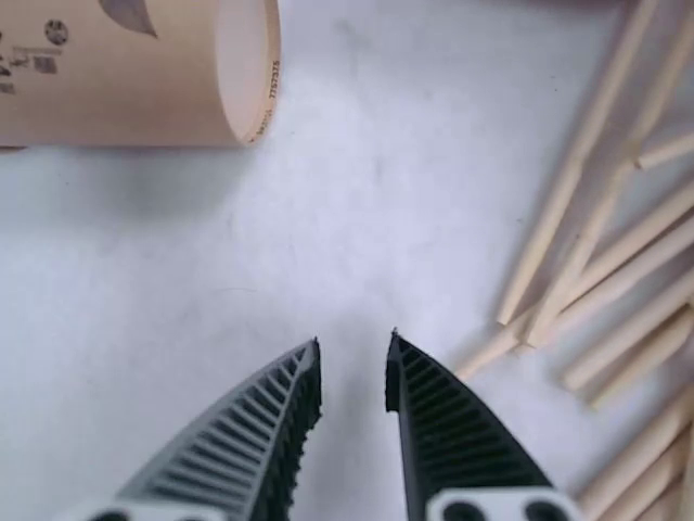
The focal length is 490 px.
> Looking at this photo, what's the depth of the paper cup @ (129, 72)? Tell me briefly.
Looking through the camera, the paper cup @ (129, 72) is about 5.2 inches away.
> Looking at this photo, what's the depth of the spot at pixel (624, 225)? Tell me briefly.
Looking through the camera, the spot at pixel (624, 225) is about 6.2 inches away.
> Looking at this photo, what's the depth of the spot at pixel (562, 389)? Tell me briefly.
Looking through the camera, the spot at pixel (562, 389) is about 6.2 inches away.
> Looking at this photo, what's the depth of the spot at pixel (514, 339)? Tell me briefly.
Looking through the camera, the spot at pixel (514, 339) is about 6.2 inches away.
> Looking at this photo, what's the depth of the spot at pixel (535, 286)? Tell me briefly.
Looking through the camera, the spot at pixel (535, 286) is about 6.3 inches away.
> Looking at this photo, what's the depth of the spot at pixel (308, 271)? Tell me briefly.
Looking through the camera, the spot at pixel (308, 271) is about 6.9 inches away.
